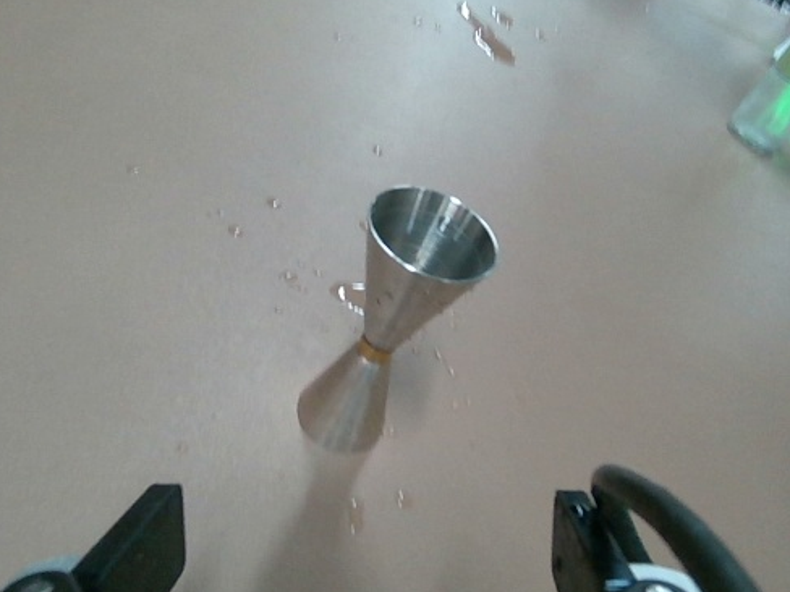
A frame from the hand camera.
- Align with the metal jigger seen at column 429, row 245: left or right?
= right
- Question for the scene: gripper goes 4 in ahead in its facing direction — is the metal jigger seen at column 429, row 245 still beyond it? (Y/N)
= N
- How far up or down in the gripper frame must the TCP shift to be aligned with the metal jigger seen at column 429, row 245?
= 2.8 in up
